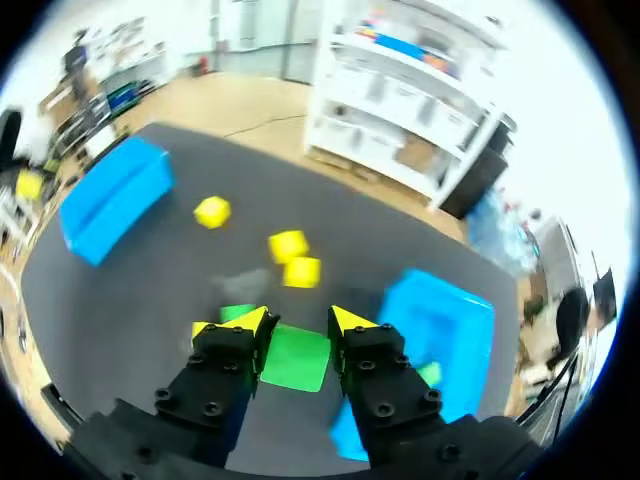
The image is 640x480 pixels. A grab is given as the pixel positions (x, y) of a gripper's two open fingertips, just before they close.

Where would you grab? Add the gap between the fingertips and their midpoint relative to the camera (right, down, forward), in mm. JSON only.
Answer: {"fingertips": [[194, 224], [234, 208]], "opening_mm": 69, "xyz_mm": [-144, -26, 307]}

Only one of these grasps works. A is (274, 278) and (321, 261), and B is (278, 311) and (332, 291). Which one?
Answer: A

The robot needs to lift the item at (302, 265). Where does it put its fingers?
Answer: [[276, 270], [312, 256]]

